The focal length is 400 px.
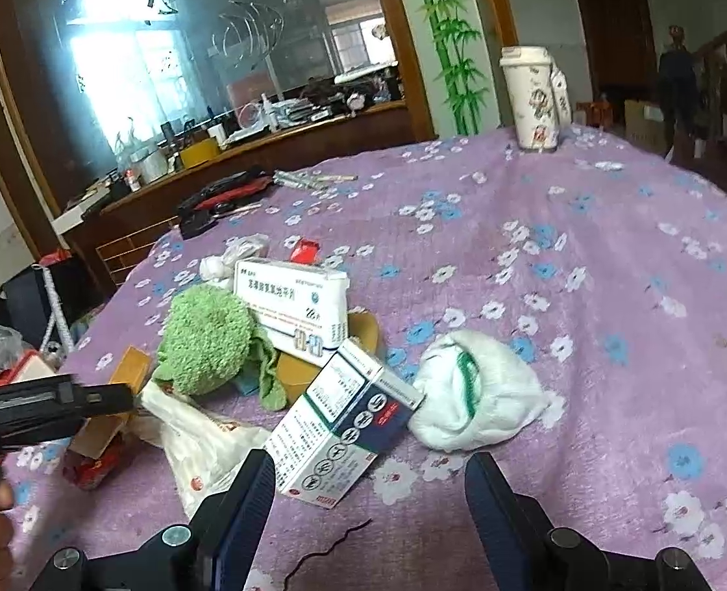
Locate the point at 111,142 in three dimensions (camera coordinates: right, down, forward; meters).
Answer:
(-0.881, -0.576, 1.135)

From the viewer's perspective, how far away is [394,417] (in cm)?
18.2

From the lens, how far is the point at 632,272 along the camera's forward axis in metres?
0.277

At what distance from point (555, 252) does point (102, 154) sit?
1.501 m

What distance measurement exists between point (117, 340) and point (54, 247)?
4.395 feet

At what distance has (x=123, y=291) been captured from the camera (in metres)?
0.550

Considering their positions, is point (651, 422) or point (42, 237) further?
point (42, 237)

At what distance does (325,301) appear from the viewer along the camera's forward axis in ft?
0.691

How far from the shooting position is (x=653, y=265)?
279 millimetres

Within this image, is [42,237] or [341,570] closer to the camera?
[341,570]

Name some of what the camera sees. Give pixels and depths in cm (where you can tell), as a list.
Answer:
- thin black cord (313, 554)
- blue-and-white box (344, 426): 16.9 cm
- white cup (532, 98): 55.3 cm
- crumpled white bag (474, 390): 18.0 cm

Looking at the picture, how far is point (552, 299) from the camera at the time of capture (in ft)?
0.901

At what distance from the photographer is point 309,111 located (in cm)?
93.3

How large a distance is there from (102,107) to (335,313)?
4.611 feet

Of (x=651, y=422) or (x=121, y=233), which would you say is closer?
(x=651, y=422)

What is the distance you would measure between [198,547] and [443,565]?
122 mm

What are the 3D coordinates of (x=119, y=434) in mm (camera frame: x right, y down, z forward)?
(-180, 95, 239)

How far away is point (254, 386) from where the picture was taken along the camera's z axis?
0.270 m
